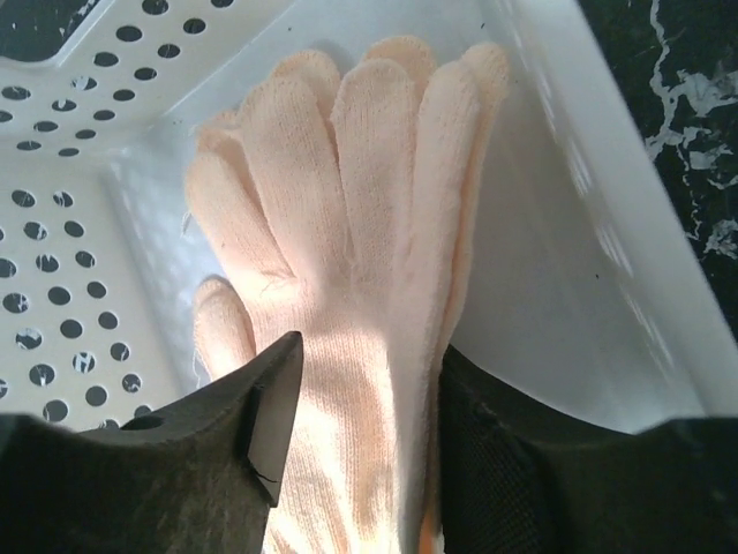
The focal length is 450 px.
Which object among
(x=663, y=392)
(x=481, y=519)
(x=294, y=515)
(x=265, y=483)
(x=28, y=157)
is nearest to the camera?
(x=481, y=519)

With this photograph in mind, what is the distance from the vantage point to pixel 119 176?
21.1 centimetres

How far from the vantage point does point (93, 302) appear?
7.80 inches

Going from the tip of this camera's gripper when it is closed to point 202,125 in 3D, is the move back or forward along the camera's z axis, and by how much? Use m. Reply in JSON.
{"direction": "forward", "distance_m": 0.032}

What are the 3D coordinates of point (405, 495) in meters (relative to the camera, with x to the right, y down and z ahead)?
(0.009, 0.052, 0.110)

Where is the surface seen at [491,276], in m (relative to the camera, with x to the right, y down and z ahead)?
(0.038, -0.002, 0.143)

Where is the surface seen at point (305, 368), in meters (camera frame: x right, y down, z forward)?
(-0.022, 0.029, 0.153)

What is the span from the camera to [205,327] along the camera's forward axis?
0.18 metres

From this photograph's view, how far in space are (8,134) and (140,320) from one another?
3.54 inches

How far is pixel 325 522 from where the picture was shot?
0.15m

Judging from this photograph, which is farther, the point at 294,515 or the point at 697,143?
the point at 294,515

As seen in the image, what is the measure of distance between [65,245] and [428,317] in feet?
0.57

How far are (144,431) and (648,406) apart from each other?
0.13 m

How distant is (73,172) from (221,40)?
0.10 meters

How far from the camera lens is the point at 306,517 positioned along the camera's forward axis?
0.490 ft

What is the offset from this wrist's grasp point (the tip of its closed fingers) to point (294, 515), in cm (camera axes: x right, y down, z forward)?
(-2.3, 5.8, 0.1)

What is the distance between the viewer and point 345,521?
0.14 m

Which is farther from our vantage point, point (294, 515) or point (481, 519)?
point (294, 515)

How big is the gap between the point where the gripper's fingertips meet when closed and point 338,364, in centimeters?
1.1

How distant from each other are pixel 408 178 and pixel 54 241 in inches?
6.47

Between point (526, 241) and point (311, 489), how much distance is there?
0.347ft

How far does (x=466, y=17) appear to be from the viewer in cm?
13.4

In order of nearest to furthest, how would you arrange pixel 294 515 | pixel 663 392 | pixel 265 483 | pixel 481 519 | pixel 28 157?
1. pixel 481 519
2. pixel 265 483
3. pixel 663 392
4. pixel 294 515
5. pixel 28 157

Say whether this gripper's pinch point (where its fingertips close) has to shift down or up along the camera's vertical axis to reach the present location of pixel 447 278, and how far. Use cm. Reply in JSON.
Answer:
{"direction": "up", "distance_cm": 2.0}

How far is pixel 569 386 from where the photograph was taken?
0.447ft

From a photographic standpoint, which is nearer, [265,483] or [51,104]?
[265,483]

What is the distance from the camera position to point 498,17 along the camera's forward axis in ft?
0.43
